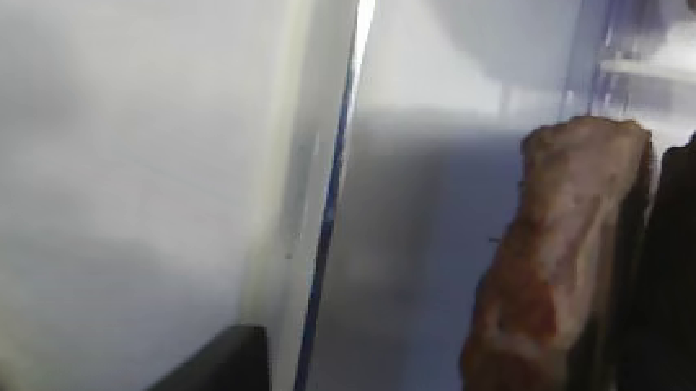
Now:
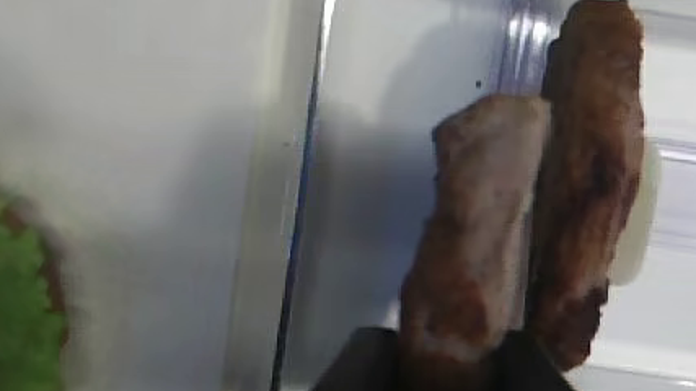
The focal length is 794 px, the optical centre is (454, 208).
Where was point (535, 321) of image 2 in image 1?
moved
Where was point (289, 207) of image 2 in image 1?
[290, 336]
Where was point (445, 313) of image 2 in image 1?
moved
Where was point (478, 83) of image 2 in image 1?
hidden
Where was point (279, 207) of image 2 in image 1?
[277, 336]
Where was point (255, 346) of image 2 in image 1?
out of view
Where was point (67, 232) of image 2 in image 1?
[8, 364]
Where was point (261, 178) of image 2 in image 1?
[255, 300]
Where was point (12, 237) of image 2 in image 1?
out of view
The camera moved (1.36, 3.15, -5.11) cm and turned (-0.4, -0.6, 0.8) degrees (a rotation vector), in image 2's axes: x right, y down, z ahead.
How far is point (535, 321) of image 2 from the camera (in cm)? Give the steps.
In image 1: it moved, so can't triangulate
Depth by eye ≈ 13.8 cm
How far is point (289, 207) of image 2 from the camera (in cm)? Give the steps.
In image 1: (290, 336)
Lens distortion: small
With the camera's turn undone = (290, 336) rotated by (0.4, 0.6, -0.8) degrees = (301, 332)
Shift in y = 332 - 207 = 125 px
Pixels from centre = 332 - 208 = 124 px
Depth = (focal length · move down - pixels from centre · move ahead) / shift = (794 · 3.15 - 124 · (-5.11)) / 125 = (2501.1 - (-633.64)) / 125 = 3134.74 / 125 = 25.1 cm
